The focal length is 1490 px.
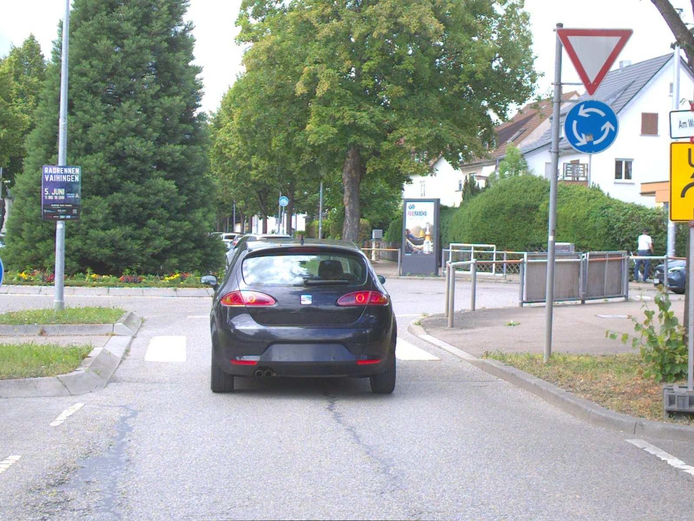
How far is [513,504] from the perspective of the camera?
8.48 m

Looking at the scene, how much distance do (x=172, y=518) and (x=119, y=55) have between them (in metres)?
30.3

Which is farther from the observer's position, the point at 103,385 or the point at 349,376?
the point at 103,385

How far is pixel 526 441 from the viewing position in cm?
1085

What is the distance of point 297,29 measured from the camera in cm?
5813

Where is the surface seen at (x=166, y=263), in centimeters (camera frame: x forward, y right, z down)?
(3663, -446, 8)

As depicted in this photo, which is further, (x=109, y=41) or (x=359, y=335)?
(x=109, y=41)

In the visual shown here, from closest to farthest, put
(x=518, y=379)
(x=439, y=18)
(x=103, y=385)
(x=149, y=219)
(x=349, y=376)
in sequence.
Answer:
(x=349, y=376) < (x=103, y=385) < (x=518, y=379) < (x=149, y=219) < (x=439, y=18)

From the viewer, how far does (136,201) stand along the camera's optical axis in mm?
36289

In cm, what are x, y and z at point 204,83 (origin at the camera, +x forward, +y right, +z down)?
(3774, -362, -447)

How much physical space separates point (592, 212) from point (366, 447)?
39.5 m

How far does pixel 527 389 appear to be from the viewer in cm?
1436

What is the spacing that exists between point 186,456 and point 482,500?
7.42 feet

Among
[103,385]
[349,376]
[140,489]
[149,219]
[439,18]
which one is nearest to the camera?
[140,489]

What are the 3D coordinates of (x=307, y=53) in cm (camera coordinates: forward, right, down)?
(5786, -153, -801)

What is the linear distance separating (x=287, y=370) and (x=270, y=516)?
16.3 ft

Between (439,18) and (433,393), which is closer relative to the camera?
(433,393)

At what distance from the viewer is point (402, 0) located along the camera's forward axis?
55.7m

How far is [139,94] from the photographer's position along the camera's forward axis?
3729 centimetres

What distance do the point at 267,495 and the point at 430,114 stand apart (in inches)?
1987

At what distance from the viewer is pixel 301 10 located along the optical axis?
62678mm

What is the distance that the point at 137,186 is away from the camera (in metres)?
36.5

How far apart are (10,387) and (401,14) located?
43886 mm
